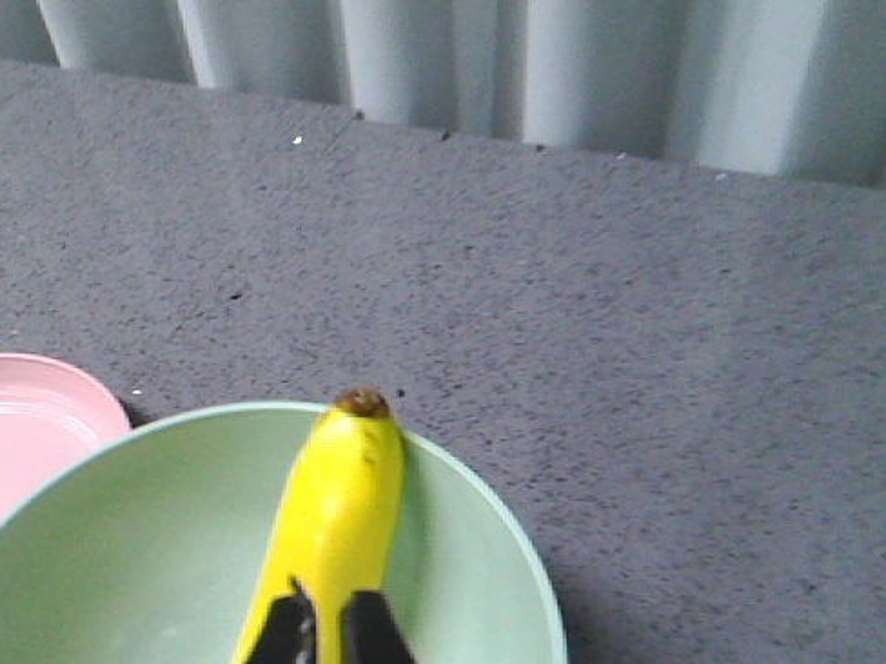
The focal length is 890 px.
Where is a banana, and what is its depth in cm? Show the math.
Pixel: (333, 530)
Opposite edges: (270, 546), (380, 581)
Apparent size = √((380 − 270)² + (581 − 546)²) = 115 px
Real size ≈ 3.9 cm
Depth = focal length × real size ÷ apparent size = 890 × 3.9 ÷ 115 = 30.2 cm
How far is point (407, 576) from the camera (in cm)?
32.0
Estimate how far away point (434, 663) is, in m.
0.310
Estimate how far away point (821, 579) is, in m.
0.353
